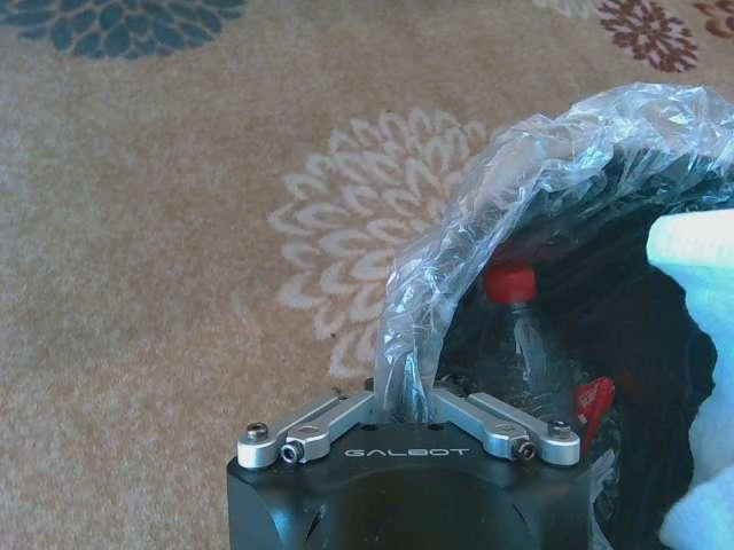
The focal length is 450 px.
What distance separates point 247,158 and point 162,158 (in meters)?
0.098

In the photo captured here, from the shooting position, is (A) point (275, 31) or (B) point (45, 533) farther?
(A) point (275, 31)

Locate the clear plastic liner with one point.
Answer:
(504, 195)

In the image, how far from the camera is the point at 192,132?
559mm

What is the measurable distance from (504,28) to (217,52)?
1.592 ft

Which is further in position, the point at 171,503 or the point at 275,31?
the point at 275,31

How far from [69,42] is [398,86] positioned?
0.440m

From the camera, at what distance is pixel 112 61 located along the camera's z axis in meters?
0.580

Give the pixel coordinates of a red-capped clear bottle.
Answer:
[531, 335]

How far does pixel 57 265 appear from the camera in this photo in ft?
1.505

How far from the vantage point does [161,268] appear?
0.480 metres

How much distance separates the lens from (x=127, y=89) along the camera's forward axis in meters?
0.566

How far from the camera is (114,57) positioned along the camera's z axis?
58.3 cm

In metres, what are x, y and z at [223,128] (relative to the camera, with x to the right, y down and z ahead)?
(-0.185, -0.193, 0.571)

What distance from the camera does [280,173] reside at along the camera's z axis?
560mm

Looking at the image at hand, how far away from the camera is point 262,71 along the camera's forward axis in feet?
2.046

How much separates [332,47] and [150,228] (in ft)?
1.269

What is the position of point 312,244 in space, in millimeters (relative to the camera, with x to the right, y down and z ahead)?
(-66, -42, 528)

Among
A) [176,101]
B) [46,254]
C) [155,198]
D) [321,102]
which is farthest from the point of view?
[321,102]
